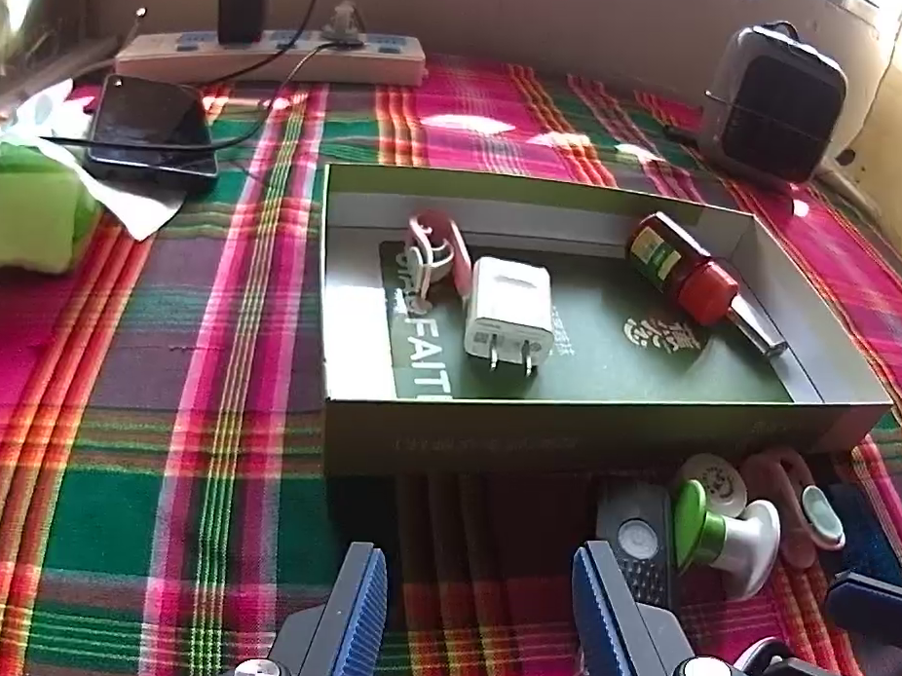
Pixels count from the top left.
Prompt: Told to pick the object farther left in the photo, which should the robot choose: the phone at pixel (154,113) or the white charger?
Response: The phone

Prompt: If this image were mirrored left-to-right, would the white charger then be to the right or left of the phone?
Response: Left

